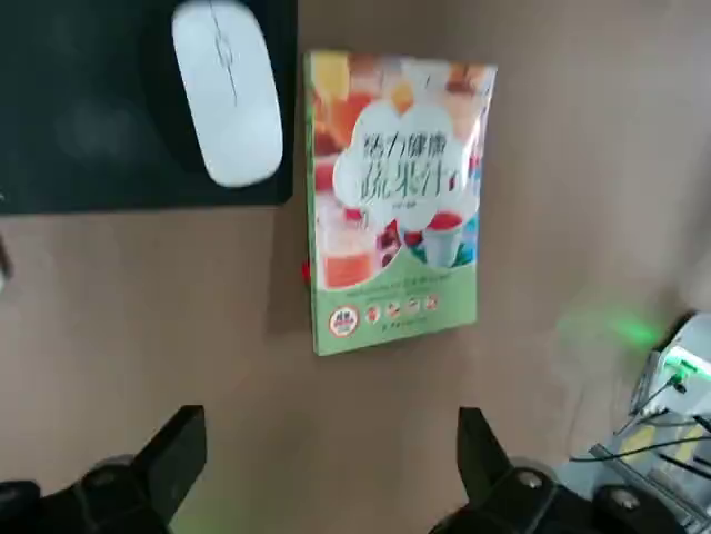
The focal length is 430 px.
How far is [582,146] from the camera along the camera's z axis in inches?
19.46

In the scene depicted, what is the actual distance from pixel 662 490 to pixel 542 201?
5.055 ft

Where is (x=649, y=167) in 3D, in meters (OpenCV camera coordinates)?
(0.395, -0.143, 0.578)

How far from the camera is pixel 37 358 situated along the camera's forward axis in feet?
0.971

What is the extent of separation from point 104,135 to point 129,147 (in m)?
0.015

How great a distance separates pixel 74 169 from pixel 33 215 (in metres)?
0.038

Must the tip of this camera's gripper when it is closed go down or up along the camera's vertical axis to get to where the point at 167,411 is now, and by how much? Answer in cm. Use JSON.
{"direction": "down", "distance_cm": 6.5}

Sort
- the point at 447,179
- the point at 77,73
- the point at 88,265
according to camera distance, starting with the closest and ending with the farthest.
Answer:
the point at 77,73 → the point at 88,265 → the point at 447,179

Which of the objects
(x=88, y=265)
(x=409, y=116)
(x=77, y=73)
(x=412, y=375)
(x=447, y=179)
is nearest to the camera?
(x=77, y=73)

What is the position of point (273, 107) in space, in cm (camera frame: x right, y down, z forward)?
(-5.7, -11.3, 29.2)

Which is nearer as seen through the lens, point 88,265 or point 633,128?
point 88,265

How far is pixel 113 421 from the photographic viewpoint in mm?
339

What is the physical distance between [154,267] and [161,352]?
7.1 centimetres

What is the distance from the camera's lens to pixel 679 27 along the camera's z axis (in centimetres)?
50.0

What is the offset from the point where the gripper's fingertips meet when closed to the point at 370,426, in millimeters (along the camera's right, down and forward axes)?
(23, 124, 335)

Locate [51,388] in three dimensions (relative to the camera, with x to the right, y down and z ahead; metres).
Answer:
(-0.220, 0.083, 0.308)

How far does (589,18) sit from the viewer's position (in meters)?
0.430

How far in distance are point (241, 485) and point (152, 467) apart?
368mm

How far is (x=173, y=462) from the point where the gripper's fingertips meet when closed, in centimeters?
5.7

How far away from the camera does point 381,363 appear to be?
462mm

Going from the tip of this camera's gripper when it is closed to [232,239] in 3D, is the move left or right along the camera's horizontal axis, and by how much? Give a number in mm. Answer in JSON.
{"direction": "left", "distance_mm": 89}

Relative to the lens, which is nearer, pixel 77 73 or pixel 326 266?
pixel 77 73

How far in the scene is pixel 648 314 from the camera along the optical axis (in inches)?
29.18

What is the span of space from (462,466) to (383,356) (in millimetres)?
331

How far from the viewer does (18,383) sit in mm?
296

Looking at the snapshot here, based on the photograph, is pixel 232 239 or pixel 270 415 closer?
pixel 232 239

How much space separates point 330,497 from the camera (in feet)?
1.647
